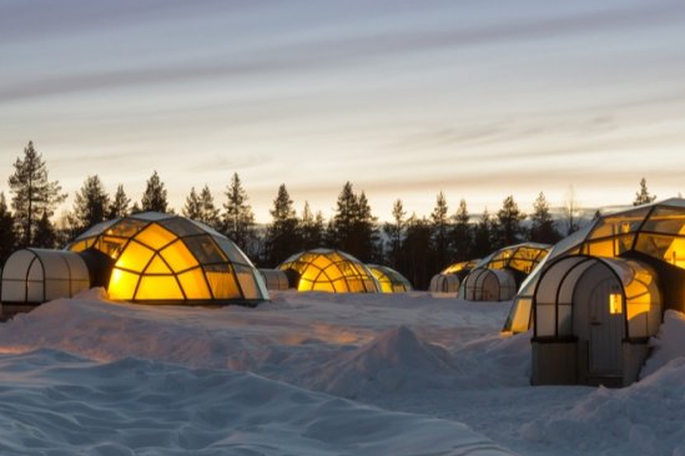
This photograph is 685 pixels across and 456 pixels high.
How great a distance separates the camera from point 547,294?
58.3ft

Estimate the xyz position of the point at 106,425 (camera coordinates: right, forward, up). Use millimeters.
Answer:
(-2167, 9231, -1819)

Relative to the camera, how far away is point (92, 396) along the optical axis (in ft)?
35.7

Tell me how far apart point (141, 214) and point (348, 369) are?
17354 mm

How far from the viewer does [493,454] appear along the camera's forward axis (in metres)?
8.39

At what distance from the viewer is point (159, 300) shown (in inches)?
1150

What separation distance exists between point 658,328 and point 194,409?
10.5 metres

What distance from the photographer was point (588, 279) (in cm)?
1776

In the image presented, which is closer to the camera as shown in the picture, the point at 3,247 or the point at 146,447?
the point at 146,447

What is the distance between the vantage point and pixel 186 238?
30.5 m

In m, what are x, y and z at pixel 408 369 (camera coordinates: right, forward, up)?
(1.05, 16.05, -2.25)

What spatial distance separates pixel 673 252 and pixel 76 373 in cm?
1344

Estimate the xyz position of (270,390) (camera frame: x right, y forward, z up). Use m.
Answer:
(-0.83, 11.52, -1.86)

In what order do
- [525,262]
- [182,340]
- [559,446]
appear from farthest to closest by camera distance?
[525,262] → [182,340] → [559,446]

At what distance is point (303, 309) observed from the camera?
30.6 m

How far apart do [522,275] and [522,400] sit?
3911 cm

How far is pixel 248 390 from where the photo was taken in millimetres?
11459

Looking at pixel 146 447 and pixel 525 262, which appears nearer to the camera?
pixel 146 447

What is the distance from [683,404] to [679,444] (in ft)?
3.78

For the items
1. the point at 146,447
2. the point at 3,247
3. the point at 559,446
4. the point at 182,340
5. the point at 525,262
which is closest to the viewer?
the point at 146,447

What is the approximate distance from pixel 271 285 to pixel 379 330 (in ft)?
101

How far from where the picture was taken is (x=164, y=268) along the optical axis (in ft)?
97.0

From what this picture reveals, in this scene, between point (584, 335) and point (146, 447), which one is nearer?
point (146, 447)
